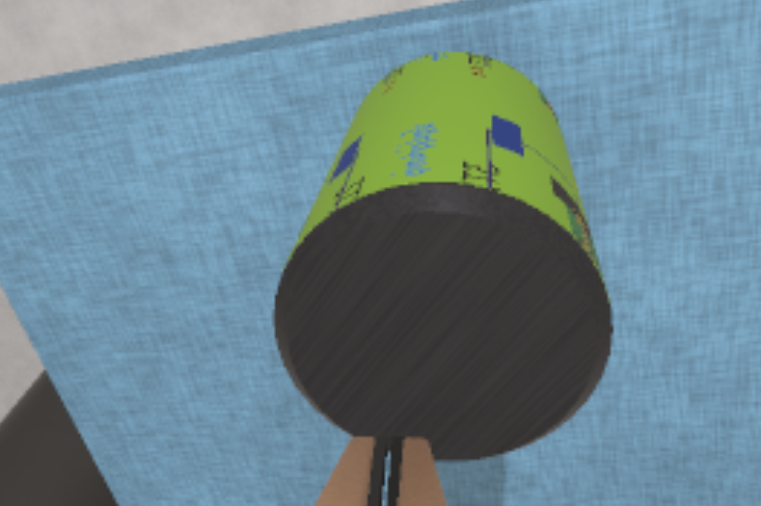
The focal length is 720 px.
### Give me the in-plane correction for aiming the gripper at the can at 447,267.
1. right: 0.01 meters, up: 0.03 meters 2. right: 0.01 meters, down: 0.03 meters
1.

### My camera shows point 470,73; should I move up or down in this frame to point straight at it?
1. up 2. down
1.

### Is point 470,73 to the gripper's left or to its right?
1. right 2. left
1.

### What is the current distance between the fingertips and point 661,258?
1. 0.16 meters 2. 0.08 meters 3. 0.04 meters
1.

